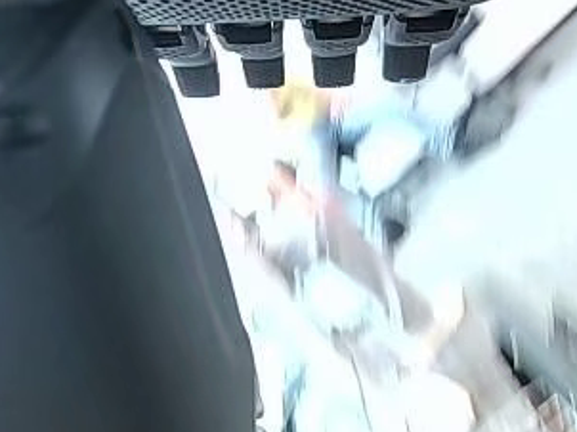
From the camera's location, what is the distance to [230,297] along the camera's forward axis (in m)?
0.076

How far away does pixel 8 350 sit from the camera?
0.053m

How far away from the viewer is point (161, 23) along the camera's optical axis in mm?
87

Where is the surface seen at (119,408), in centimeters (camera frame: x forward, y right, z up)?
(5.9, -1.6, -1.9)

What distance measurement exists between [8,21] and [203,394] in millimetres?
43

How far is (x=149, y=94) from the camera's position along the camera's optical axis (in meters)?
0.058

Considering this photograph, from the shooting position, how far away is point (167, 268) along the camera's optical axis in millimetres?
60

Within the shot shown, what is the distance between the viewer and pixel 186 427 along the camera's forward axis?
0.211ft

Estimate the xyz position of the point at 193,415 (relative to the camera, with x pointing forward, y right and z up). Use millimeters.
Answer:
(65, -10, -21)

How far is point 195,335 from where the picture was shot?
6.5 cm

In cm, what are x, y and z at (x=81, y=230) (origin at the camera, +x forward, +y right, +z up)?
(5.2, -1.8, -0.1)

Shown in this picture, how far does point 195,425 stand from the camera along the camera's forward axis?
0.066 m

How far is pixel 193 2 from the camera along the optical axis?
7.6 centimetres
